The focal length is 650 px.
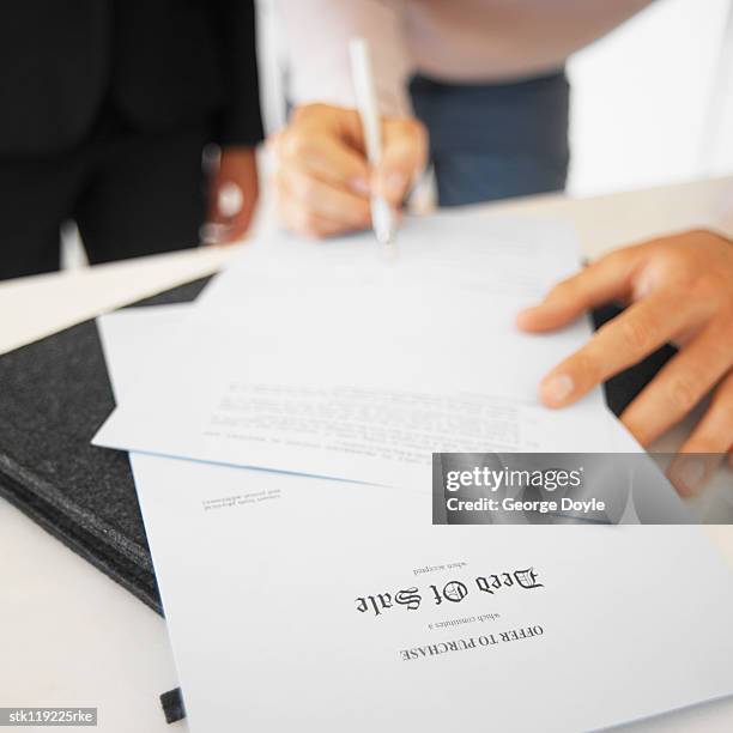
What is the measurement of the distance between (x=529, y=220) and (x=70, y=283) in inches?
20.0

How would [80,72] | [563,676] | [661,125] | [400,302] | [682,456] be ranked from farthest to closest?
1. [661,125]
2. [80,72]
3. [400,302]
4. [682,456]
5. [563,676]

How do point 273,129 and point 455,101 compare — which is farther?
point 273,129

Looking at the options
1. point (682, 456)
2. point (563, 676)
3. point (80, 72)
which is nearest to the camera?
point (563, 676)

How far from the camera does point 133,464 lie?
41 cm

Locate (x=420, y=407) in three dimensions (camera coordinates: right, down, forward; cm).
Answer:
(4, 3, 44)

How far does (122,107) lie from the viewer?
1035mm

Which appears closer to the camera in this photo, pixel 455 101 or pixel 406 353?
pixel 406 353

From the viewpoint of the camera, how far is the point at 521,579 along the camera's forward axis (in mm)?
337

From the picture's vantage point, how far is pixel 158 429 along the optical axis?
431 millimetres

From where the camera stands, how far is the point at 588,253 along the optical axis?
73 centimetres

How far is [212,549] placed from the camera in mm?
351

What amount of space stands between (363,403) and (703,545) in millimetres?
219

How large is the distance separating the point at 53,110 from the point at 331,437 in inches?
32.2

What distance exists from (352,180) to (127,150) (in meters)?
0.57

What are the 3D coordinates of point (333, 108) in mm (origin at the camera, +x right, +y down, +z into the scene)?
(-38, -301, 764)

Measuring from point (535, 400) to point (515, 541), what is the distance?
13cm

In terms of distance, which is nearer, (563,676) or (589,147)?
(563,676)

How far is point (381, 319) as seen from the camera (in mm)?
549

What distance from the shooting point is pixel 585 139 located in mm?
2445

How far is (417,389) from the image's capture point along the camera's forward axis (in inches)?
18.1

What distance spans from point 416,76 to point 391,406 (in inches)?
32.9

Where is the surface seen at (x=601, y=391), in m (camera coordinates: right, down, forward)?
(0.17, 0.02, 0.47)
